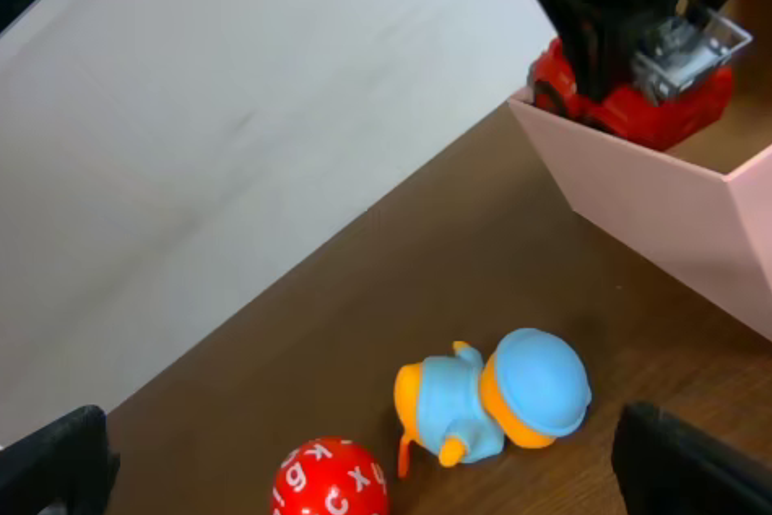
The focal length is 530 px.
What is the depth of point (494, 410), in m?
0.264
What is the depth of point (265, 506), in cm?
37.2
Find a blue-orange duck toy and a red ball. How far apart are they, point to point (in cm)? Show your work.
Blue-orange duck toy: at (470, 403), depth: about 27.6 cm
Red ball: at (329, 484), depth: about 26.5 cm
Difference in the image plane: about 8.2 cm
Depth difference = 27.6 - 26.5 = 1.1 cm
Straight-line distance = sqrt(difference in the image plane^2 + depth difference^2) = sqrt(8.2^2 + 1.1^2) = 8.3 cm
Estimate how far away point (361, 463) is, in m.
0.280
